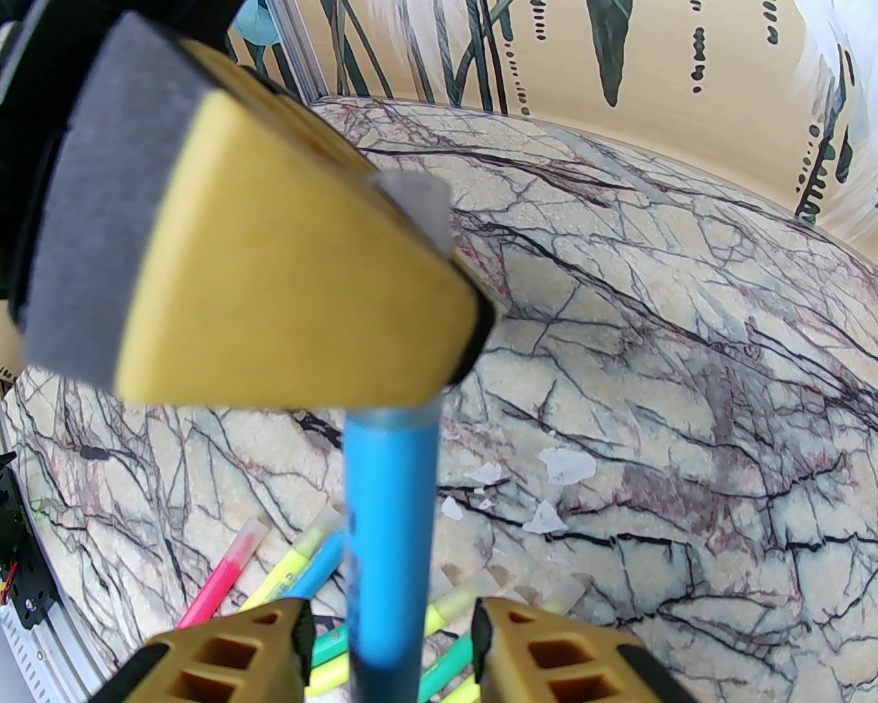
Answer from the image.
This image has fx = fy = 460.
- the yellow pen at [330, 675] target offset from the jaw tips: 37 millimeters left; 165 millimeters down; 44 millimeters forward
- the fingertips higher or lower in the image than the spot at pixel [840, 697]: higher
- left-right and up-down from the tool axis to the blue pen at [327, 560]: 41 millimeters left; 135 millimeters down
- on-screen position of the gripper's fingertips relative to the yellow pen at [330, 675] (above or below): above
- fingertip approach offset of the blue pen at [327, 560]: 108 millimeters
